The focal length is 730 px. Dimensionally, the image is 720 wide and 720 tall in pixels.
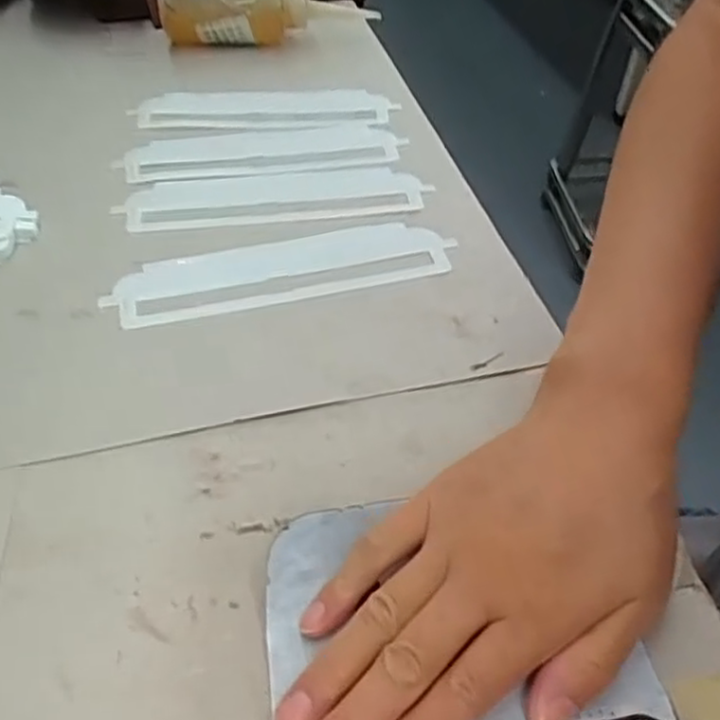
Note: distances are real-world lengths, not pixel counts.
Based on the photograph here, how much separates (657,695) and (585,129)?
1589 mm

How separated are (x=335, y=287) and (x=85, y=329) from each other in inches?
5.11

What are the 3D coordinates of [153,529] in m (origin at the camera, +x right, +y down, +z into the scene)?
(-0.083, 0.068, 0.292)

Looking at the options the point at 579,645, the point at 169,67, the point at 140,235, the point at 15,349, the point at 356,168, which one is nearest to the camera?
the point at 579,645

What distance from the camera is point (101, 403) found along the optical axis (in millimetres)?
332

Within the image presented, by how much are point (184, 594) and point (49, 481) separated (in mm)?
81

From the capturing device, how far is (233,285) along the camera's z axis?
1.270 feet

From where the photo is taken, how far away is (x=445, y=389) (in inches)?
13.44

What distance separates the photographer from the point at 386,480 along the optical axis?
31.0 centimetres

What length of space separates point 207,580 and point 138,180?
0.911ft

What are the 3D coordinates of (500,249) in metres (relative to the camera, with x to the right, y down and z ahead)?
(0.080, -0.063, 0.412)

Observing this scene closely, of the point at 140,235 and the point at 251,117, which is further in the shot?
the point at 251,117

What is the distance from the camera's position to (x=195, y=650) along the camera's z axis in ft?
0.854

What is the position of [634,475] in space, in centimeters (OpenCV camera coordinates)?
(9.5, 4.0, 25.1)

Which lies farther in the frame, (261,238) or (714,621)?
(261,238)

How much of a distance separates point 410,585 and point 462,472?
50mm

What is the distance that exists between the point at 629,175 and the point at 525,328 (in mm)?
87

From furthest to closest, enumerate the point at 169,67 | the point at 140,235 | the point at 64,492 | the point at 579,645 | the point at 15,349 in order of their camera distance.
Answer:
the point at 169,67 > the point at 140,235 > the point at 15,349 > the point at 64,492 > the point at 579,645

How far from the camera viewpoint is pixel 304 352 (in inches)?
14.02

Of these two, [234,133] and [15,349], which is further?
[234,133]

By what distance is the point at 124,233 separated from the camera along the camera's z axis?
16.36 inches

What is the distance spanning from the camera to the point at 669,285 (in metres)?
0.284

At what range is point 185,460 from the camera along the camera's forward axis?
313 mm
